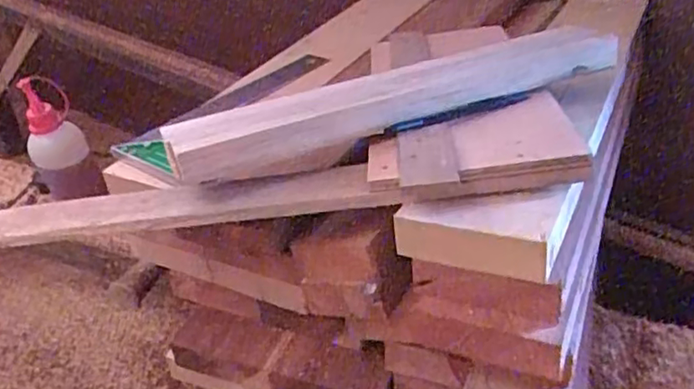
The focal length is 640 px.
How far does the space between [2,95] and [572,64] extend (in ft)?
6.046

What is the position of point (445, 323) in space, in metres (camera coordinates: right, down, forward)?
(0.075, 0.099, 0.492)

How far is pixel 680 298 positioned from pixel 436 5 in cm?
53.6

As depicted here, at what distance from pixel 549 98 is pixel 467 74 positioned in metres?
0.080

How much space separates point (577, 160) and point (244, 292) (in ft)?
1.078

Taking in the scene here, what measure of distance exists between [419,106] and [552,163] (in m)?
0.125

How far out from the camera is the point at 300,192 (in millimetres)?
509

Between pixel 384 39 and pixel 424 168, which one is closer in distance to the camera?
pixel 424 168

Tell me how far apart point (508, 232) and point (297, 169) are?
188 millimetres

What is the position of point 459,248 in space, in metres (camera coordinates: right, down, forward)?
(0.080, 0.039, 0.457)

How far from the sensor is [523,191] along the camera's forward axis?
18.85 inches

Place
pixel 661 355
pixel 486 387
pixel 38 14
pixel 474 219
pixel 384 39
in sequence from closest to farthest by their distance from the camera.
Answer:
pixel 474 219, pixel 486 387, pixel 661 355, pixel 384 39, pixel 38 14

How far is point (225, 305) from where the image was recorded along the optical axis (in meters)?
0.648

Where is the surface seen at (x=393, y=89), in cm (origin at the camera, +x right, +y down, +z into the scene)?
(4.0, -9.0, 54.8)

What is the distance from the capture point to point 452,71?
0.576 m

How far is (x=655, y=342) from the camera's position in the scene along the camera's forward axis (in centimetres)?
65.9

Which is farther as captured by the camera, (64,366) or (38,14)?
(38,14)

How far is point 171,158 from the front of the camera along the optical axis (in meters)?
0.505

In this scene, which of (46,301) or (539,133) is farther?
(46,301)

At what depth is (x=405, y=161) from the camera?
19.58 inches

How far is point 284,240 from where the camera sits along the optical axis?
21.19 inches

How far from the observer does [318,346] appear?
59.7 centimetres

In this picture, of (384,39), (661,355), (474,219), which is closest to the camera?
(474,219)
